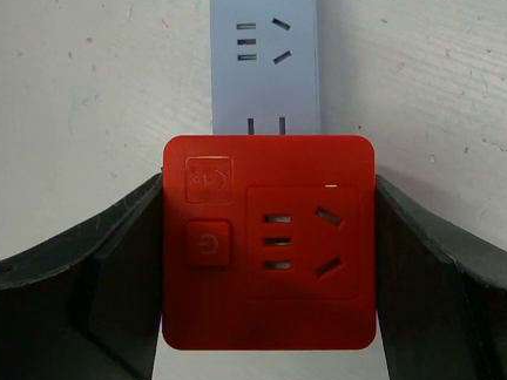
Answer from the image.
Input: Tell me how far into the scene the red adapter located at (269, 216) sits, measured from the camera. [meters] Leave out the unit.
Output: 0.127
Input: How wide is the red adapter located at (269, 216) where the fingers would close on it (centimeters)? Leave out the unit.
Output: 5.7
